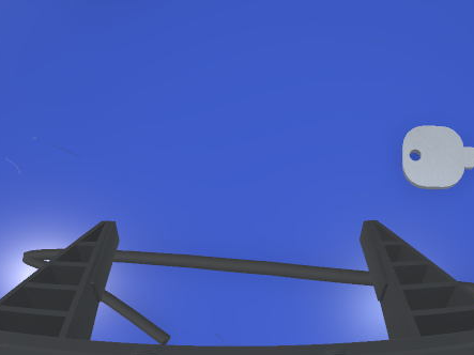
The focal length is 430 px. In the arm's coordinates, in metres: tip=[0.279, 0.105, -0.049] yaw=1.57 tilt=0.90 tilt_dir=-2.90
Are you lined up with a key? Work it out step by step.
Key: pixel (449, 157)
Where the gripper would land if lowered vertically: (261, 242)
Error right in the picture ≈ 0.065 m
Error up in the picture ≈ 0.023 m
Picture right, in the arm's axes = (cos(yaw), sin(yaw)) = (cos(1.57), sin(1.57)) = (0.001, 1.000)
Picture up, in the arm's axes = (-sin(yaw), cos(yaw)) = (-1.000, 0.001)
Move = error right × picture right + error up × picture up = 0.065 × (0.001, 1.000) + 0.023 × (-1.000, 0.001) = (-0.023, 0.065) m
Target = tip + move = (0.279, 0.105) + (-0.023, 0.065) = (0.256, 0.170) m
Length of the move = √((-0.023)² + 0.065²) = 0.069 m
Lined up (within 0.02 m)? 0.069 ≥ 0.02, so no
